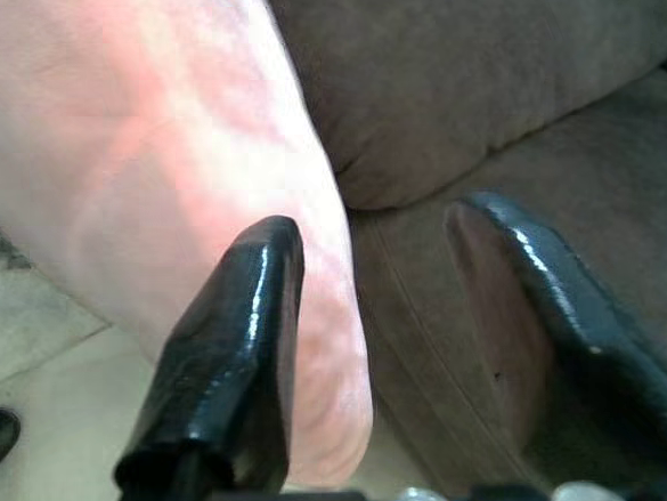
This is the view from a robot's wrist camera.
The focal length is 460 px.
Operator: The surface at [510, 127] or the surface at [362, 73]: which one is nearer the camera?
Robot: The surface at [362, 73].
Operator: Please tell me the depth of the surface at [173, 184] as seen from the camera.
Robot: 5.7 inches.
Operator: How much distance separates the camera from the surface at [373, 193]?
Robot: 14.3 inches.
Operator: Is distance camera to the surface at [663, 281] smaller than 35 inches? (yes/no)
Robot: Yes.
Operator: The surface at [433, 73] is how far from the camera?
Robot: 13.3 inches.
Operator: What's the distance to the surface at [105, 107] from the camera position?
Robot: 5.6 inches.
